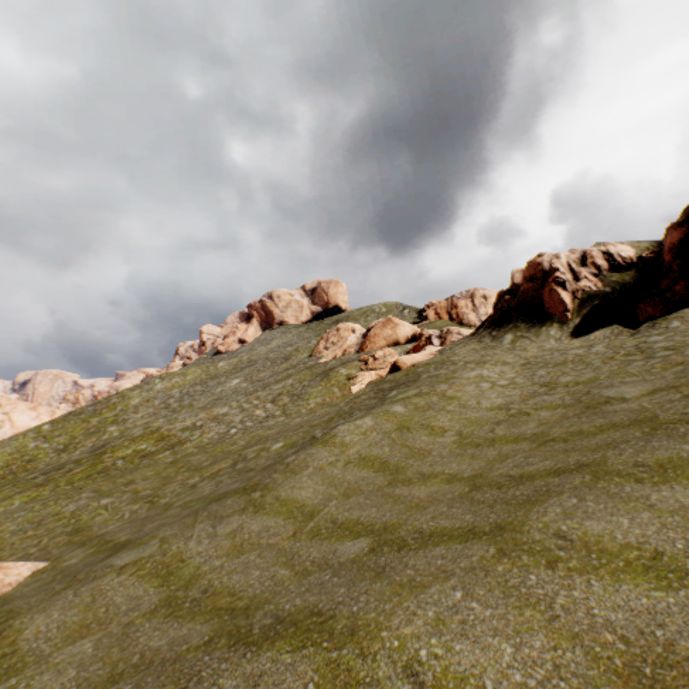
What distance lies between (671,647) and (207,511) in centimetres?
1265

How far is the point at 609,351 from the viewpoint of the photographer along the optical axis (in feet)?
71.0

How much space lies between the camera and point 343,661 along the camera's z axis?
497 cm

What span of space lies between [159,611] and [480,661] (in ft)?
22.3

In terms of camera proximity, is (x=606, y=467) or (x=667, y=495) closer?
(x=667, y=495)

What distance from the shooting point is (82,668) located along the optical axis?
302 inches

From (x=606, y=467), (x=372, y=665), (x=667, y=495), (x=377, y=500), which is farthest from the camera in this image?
(x=377, y=500)

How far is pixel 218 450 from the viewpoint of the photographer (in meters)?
33.6

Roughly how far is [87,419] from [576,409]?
77.2 metres

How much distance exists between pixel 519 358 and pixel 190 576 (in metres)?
20.5

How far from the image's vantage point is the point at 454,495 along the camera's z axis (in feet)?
34.3

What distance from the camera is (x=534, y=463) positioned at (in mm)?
11002

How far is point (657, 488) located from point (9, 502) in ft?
149

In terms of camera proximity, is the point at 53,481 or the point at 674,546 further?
the point at 53,481

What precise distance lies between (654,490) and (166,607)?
910 centimetres

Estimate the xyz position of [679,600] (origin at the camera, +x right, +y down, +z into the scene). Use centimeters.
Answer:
(363, 277, 472)

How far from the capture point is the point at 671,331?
20.8m

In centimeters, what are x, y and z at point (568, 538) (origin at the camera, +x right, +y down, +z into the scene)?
(324, 279, 638)

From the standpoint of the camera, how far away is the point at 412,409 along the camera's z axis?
19357mm

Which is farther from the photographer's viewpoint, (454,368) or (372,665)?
(454,368)

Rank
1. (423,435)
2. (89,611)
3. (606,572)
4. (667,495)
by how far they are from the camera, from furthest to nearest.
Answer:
1. (423,435)
2. (89,611)
3. (667,495)
4. (606,572)

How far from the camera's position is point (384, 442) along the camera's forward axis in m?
16.3

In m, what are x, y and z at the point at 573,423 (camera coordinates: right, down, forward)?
(6.93, 2.39, 13.20)
